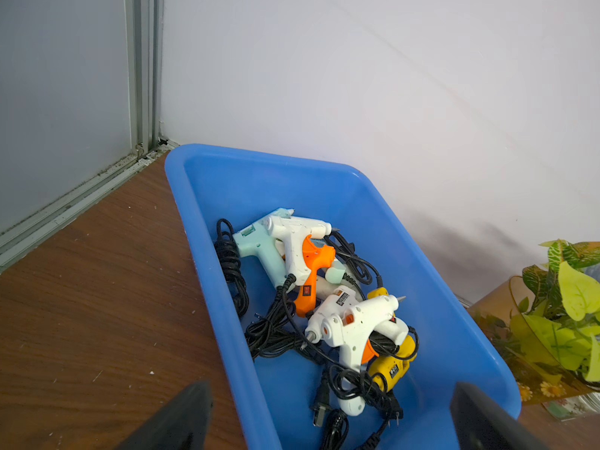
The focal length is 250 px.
With the gripper as reference, the white glue gun near (344, 321) sits to the right.
The approach depth from the fingertips to the plug near (322, 402) is about 11.6 cm.
Along the tool axis, the white glue gun near (344, 321) sits beyond the tool tip by 15.7 cm.
From the wrist cam's viewpoint, getting the tool on the plug near (322, 402) means going down.
The lateral offset of the plug near (322, 402) from the gripper fingertips is 0.5 cm left.
